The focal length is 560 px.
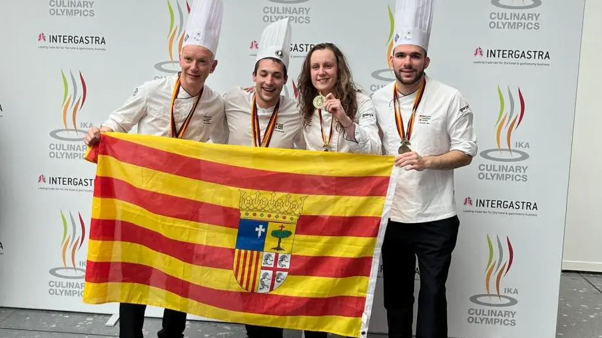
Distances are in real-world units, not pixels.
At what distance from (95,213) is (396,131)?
5.23ft

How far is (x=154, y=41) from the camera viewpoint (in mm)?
3691

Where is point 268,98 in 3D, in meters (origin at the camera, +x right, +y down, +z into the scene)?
(-0.17, -0.37, 2.92)

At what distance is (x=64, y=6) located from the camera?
3713mm

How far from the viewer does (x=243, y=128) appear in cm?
304

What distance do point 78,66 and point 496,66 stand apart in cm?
275

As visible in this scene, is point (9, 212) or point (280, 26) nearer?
point (280, 26)

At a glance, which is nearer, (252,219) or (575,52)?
(252,219)

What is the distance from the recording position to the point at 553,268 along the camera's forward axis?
145 inches

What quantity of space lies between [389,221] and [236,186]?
32.9 inches

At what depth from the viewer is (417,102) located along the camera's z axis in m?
2.85

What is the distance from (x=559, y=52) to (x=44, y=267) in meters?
3.75

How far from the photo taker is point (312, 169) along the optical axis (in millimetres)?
2738

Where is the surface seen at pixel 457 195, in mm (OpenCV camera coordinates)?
(1036, 178, 3700)

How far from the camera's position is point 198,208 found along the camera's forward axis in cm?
280

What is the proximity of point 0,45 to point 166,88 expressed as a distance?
1.59 metres

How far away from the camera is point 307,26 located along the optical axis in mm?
3612

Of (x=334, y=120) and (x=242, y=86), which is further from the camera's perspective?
(x=242, y=86)

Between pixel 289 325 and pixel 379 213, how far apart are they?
72cm

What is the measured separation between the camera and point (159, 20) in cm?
368

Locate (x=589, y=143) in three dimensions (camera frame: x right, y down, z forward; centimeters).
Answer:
(262, -23, 512)
